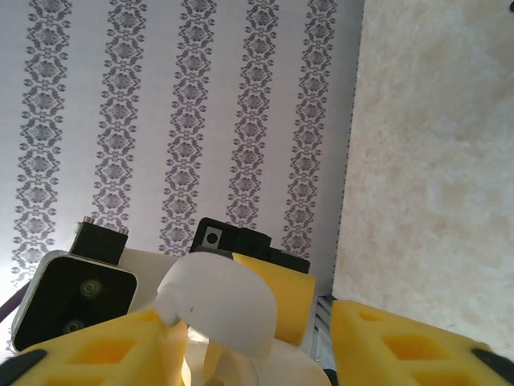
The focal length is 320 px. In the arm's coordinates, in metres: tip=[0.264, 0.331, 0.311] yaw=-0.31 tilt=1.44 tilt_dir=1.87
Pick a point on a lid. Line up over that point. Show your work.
Lid: at (222, 310)
Spot straight below the gripper: right of the image
Gap right in the image ≈ 0.025 m, after correcting for the viewing angle (in raw pixels, the point is left of the landing spot)
Gap up in the image ≈ -0.003 m
Image right, in the arm's axes = (cos(yaw), sin(yaw)) = (cos(-0.31), sin(-0.31)) = (0.952, -0.305)
Image up, in the arm's axes = (-sin(yaw), cos(yaw)) = (0.305, 0.952)
Move = gap right × image right + gap up × image up = 0.025 × (0.952, -0.305) + (-0.003) × (0.305, 0.952) = (0.023, -0.010) m
Target = tip + move = (0.264, 0.331) + (0.023, -0.010) = (0.287, 0.321) m
Distance to move = √(0.023² + (-0.010)²) = 0.025 m
Lined up to begin with (within 0.02 m)? 0.025 ≥ 0.02, so no
